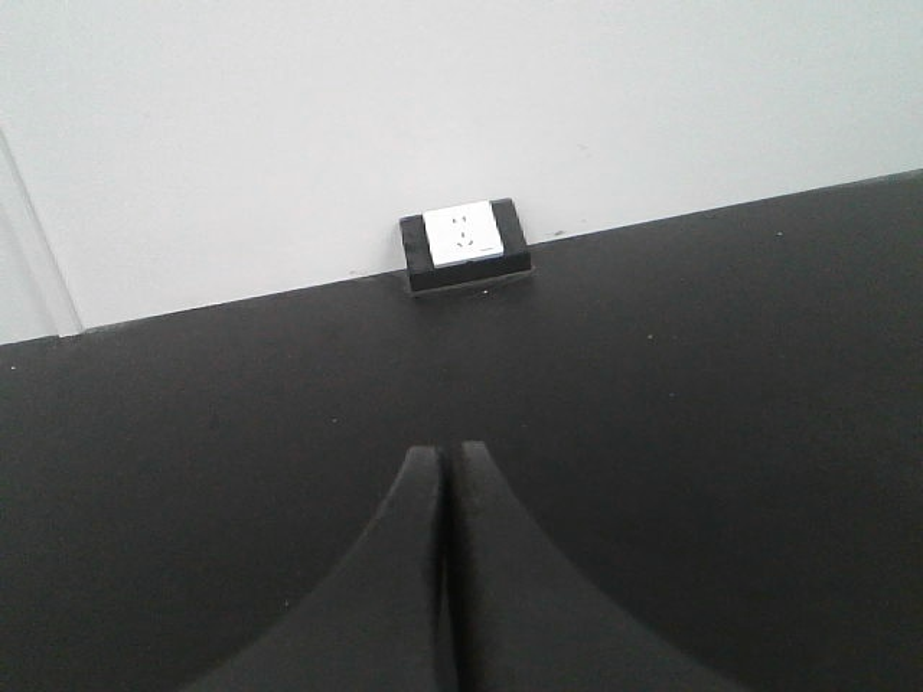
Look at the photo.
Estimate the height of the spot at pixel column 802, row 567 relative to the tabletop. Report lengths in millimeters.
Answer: It's 0 millimetres up.
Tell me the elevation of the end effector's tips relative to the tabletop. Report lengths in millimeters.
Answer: The tips are 244 millimetres up.
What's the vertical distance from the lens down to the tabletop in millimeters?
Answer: It's 320 millimetres up.
